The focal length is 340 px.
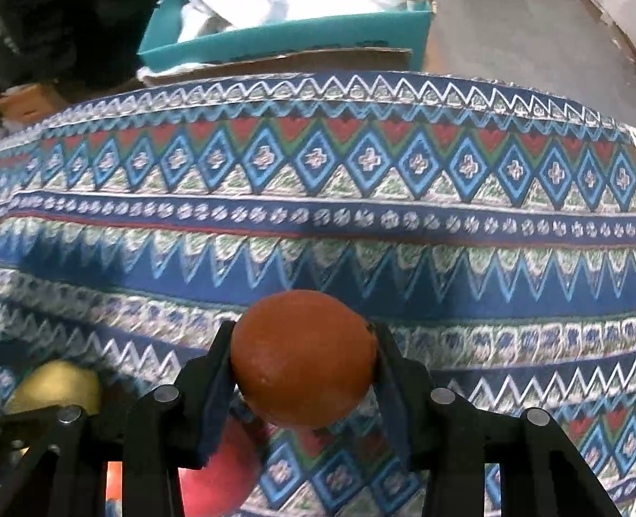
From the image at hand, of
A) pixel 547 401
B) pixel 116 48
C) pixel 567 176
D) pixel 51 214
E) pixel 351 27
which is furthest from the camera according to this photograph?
pixel 116 48

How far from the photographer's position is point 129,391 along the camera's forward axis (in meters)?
0.196

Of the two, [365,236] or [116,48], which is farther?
[116,48]

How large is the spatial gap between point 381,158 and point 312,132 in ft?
0.167

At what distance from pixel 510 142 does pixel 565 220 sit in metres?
0.070

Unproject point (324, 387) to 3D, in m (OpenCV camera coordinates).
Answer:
(0.002, 0.036, 0.089)

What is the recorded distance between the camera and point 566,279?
185 millimetres

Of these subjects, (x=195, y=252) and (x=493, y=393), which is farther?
(x=195, y=252)

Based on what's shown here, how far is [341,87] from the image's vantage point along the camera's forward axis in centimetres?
21.8

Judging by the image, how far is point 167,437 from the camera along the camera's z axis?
0.062 meters

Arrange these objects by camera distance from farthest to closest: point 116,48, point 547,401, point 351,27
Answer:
point 116,48, point 351,27, point 547,401

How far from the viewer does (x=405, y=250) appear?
0.685 ft

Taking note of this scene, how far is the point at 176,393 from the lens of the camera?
0.239 ft

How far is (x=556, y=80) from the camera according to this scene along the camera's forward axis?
26.67 inches

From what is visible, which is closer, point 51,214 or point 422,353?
point 422,353

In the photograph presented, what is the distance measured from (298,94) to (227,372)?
197 mm

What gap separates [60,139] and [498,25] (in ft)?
3.782

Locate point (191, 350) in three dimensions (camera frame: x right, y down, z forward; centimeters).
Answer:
(-8.2, 6.1, 20.4)

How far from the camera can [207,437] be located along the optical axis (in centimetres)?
6.9

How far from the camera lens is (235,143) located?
22.7 centimetres

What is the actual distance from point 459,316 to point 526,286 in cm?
5.3

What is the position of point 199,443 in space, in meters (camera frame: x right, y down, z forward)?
(-0.026, 0.041, 0.063)

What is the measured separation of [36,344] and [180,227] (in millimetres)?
165
